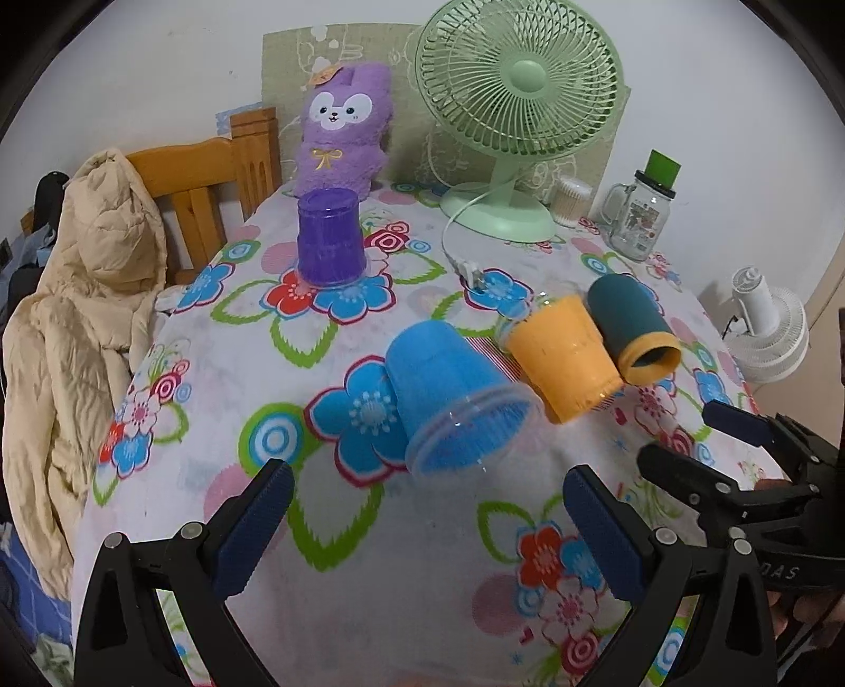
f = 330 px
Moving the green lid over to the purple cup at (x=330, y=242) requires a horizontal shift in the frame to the left.
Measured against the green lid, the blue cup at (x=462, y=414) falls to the left in the image.
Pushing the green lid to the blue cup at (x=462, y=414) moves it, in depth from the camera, closer
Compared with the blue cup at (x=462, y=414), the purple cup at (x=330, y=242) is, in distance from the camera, farther.
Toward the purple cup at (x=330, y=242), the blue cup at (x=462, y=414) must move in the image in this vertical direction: up.
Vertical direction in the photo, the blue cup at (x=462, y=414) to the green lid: up.
